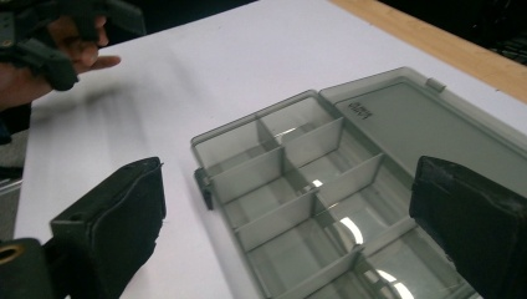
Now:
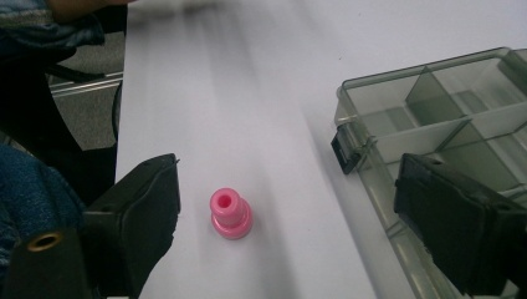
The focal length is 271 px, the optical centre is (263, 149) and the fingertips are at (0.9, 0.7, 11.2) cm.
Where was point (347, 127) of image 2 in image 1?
[197, 173]
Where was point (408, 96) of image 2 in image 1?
[259, 137]
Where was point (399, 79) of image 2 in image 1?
[239, 127]
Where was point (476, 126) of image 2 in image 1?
[288, 153]
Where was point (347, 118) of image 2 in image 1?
[198, 167]
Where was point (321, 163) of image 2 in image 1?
[193, 205]
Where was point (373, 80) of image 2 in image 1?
[216, 132]
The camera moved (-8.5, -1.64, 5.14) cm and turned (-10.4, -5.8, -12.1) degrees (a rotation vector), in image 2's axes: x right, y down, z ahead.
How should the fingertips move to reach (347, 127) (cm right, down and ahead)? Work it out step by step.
In image 1: (197, 173)
Lens distortion: small
Without the rotation = (197, 173) rotated by (10.4, 5.8, 12.1) degrees = (227, 113)
Disparity in x = 227 - 347 = -120 px
Pixels from centre = 227 - 263 = -36 px
Depth = (focal length * move right - pixels from centre * move ahead) / disparity = (271 * (-8.5) - (-36) * 5.14) / (-120) = (-2303.5 - (-185.04)) / (-120) = -2118.46 / (-120) = 17.7 cm
Right of the camera = (x - centre x) * depth / focal length = (347 - 263) * 17.7 / 271 = 5.5 cm
Down from the camera = (y - centre y) * depth / focal length = (127 - 149) * 17.7 / 271 = -1.4 cm
Offset = (right, down, depth) - fingertips = (5.5, -1.4, 17.7) - (0.9, 0.7, 11.2) = (4.6, -2.1, 6.5) cm
Between the fingers? no
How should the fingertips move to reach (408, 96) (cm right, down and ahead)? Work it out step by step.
In image 1: (259, 137)
Lens distortion: small
Without the rotation = (259, 137) rotated by (10.4, 5.8, 12.1) degrees = (295, 89)
Disparity in x = 295 - 408 = -113 px
Pixels from centre = 295 - 263 = 32 px
Depth = (focal length * move right - pixels from centre * move ahead) / disparity = (271 * (-8.5) - 32 * 5.14) / (-113) = (-2303.5 - 164.48) / (-113) = -2467.98 / (-113) = 21.8 cm
Right of the camera = (x - centre x) * depth / focal length = (408 - 263) * 21.8 / 271 = 11.7 cm
Down from the camera = (y - centre y) * depth / focal length = (96 - 149) * 21.8 / 271 = -4.3 cm
Offset = (right, down, depth) - fingertips = (11.7, -4.3, 21.8) - (0.9, 0.7, 11.2) = (10.8, -5.0, 10.6) cm
Between the fingers? no
